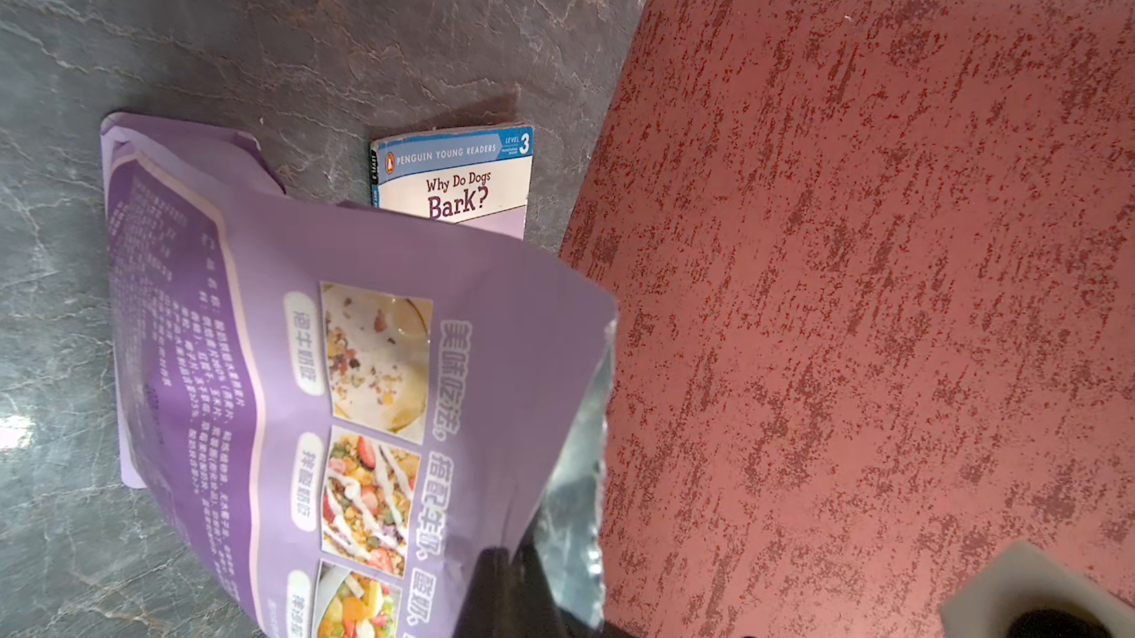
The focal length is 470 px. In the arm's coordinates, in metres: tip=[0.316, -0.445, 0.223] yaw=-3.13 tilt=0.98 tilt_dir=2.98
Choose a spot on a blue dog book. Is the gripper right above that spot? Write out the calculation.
Blue dog book: at (460, 181)
Where the gripper would land: (339, 447)
Gap right in the picture ~ 0.215 m
Gap up in the picture ~ -0.030 m, after correcting for the viewing angle (in raw pixels, the point is above the landing spot)
Picture right, in the arm's axes = (cos(yaw), sin(yaw)) = (cos(-3.13), sin(-3.13)) = (-1.000, -0.012)
Picture up, in the arm's axes = (-sin(yaw), cos(yaw)) = (0.012, -1.000)
Move = gap right * picture right + gap up * picture up = 0.215 * (-1.000, -0.012) + (-0.030) * (0.012, -1.000) = (-0.215, 0.027) m
Target = tip + move = (0.316, -0.445) + (-0.215, 0.027) = (0.101, -0.418) m
Length of the move = sqrt((-0.215)**2 + 0.027**2) = 0.217 m
Lined up (within 0.02 m)? 0.217 >= 0.02, so no
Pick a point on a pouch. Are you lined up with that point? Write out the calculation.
Pouch: at (352, 360)
Where the gripper would land: (339, 447)
Gap right in the picture ~ 0.008 m
Gap up in the picture ~ 0.023 m
Picture right, in the arm's axes = (cos(yaw), sin(yaw)) = (cos(-3.13), sin(-3.13)) = (-1.000, -0.012)
Picture up, in the arm's axes = (-sin(yaw), cos(yaw)) = (0.012, -1.000)
Move = gap right * picture right + gap up * picture up = 0.008 * (-1.000, -0.012) + 0.023 * (0.012, -1.000) = (-0.008, -0.023) m
Target = tip + move = (0.316, -0.445) + (-0.008, -0.023) = (0.308, -0.468) m
Length of the move = sqrt((-0.008)**2 + (-0.023)**2) = 0.024 m
Lined up (within 0.02 m)? 0.024 >= 0.02, so no
